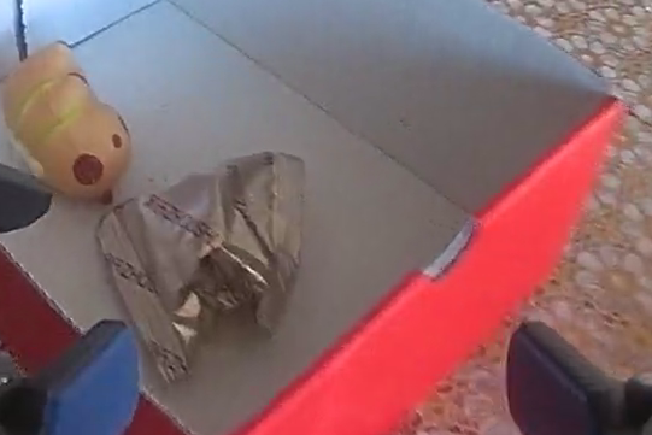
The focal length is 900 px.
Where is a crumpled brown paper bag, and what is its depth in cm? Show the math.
Position in the image: (215, 247)
Endpoints: (119, 301), (302, 231)
Apparent size = √((302 − 119)² + (301 − 231)²) = 196 px
Actual size ≈ 8.1 cm
Depth = focal length × actual size / apparent size = 900 × 8.1 / 196 = 37.2 cm
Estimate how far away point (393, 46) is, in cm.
40.8
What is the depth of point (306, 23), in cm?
44.2
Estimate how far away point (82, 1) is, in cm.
47.2
